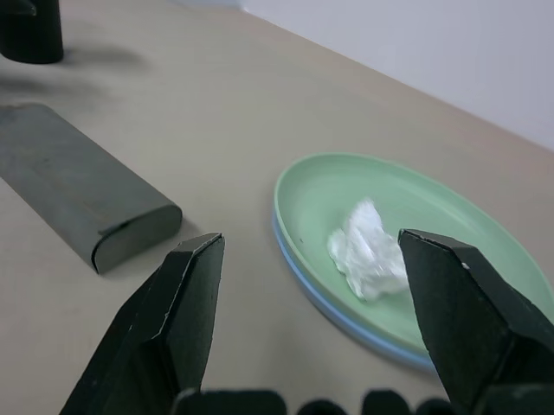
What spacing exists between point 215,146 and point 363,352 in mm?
212

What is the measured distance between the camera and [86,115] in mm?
301

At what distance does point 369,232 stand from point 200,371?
0.471 ft

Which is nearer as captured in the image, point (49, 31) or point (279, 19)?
point (49, 31)

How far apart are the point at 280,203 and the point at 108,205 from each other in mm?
100

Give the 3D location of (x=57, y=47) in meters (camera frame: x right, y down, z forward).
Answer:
(-0.229, -0.171, 0.362)

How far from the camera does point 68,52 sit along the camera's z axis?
403 millimetres

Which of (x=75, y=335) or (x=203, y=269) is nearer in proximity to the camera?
(x=203, y=269)

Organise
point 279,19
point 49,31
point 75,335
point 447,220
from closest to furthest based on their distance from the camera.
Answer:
point 75,335
point 447,220
point 49,31
point 279,19

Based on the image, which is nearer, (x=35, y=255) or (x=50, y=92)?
(x=35, y=255)

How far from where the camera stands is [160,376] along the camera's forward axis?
63 mm

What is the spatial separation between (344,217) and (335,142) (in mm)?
146

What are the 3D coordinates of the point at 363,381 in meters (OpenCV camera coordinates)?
(0.045, 0.087, 0.169)

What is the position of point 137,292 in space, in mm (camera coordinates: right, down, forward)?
(-27, 17, 68)

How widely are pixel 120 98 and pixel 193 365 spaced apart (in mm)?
336

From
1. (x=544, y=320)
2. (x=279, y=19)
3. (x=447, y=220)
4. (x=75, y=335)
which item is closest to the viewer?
(x=544, y=320)

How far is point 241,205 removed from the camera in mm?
252

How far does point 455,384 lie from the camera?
72 mm

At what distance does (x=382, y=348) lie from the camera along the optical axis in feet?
0.56

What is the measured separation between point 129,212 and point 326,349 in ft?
0.42

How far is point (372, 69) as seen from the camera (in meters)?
0.71

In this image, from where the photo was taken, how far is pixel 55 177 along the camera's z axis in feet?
0.62

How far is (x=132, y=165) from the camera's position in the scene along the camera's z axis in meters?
0.26
